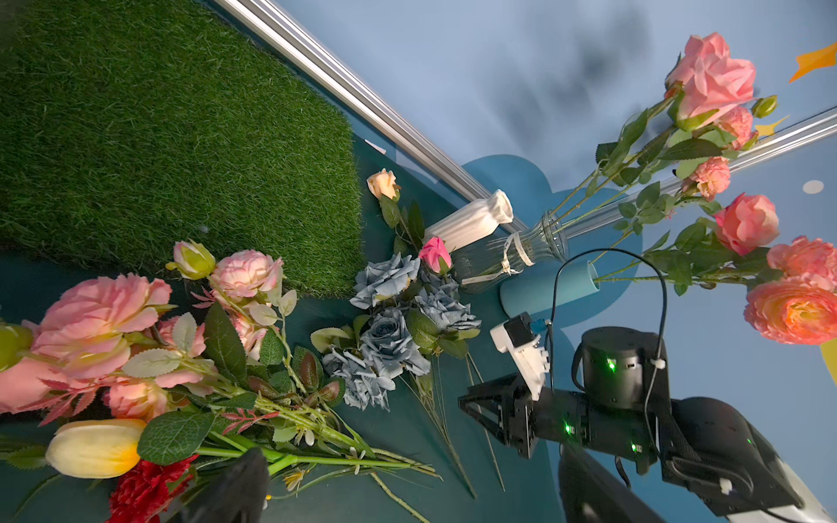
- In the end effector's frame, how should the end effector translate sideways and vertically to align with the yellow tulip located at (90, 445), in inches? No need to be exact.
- Left 7 in / down 3 in.
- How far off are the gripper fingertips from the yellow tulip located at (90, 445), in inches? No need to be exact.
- 8 in.
